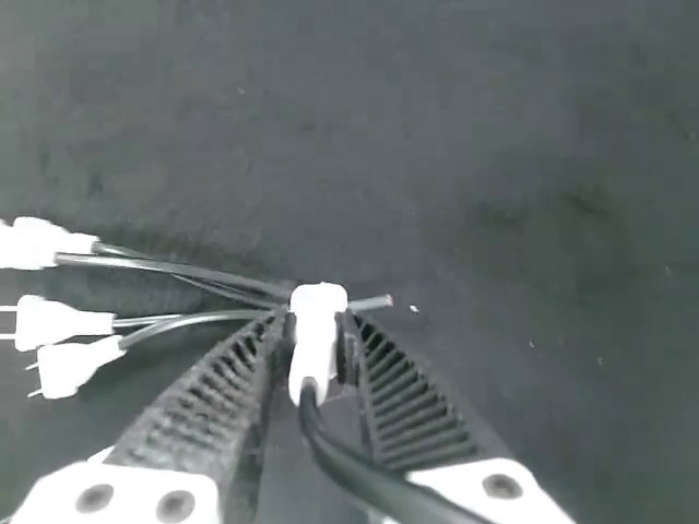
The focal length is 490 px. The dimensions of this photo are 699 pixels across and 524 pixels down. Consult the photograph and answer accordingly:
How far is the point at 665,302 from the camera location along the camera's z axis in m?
0.226

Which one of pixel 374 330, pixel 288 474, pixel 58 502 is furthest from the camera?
pixel 288 474

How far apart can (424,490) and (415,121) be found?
19.3 cm

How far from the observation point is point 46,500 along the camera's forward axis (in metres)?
0.070

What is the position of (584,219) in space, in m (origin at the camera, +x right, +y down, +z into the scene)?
(0.112, -0.016, 0.231)

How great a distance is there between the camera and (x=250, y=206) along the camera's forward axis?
23.4cm

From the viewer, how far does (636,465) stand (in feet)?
0.719

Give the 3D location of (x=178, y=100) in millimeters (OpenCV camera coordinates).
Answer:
(-80, -75, 241)

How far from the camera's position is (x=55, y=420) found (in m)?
0.226

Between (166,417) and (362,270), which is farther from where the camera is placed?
(362,270)

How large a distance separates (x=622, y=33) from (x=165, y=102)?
0.732 ft

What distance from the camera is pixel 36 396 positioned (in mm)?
227

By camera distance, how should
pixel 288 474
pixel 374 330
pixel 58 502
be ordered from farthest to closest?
pixel 288 474, pixel 374 330, pixel 58 502

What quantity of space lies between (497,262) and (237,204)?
0.124m

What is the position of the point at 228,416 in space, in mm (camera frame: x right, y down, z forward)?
(-21, 29, 90)

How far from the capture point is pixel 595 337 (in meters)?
0.225

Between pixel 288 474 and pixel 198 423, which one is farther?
pixel 288 474

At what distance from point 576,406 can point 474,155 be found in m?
0.123

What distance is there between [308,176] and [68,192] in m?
0.114

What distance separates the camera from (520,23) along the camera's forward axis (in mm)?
242

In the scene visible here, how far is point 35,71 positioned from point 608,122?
278mm

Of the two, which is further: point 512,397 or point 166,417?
point 512,397

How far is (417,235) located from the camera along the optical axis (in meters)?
0.231
